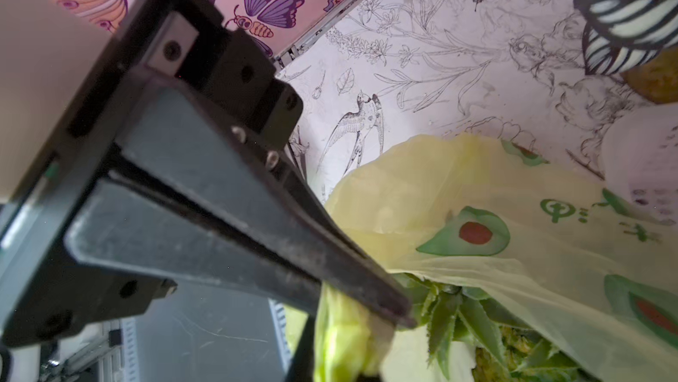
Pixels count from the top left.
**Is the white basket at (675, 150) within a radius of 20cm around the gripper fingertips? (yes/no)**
No.

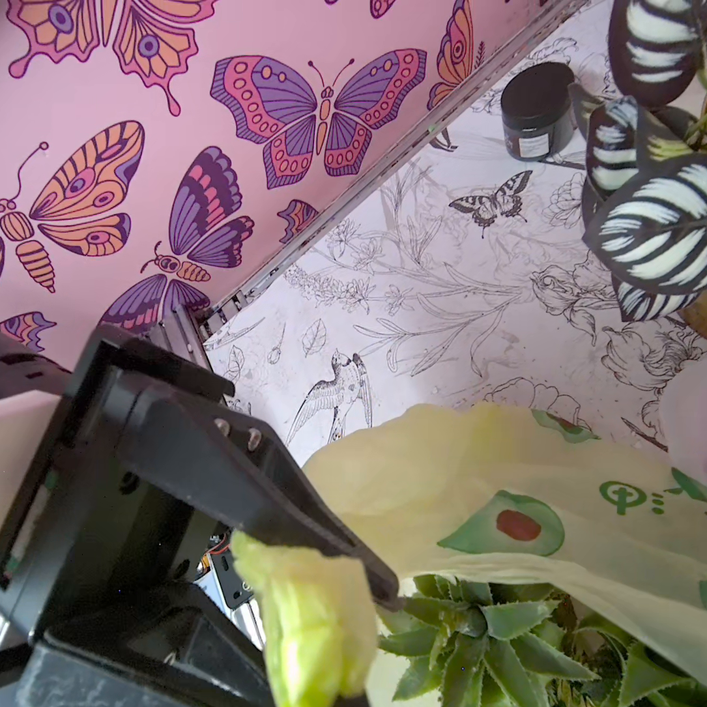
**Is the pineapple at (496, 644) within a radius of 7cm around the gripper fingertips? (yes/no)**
No.

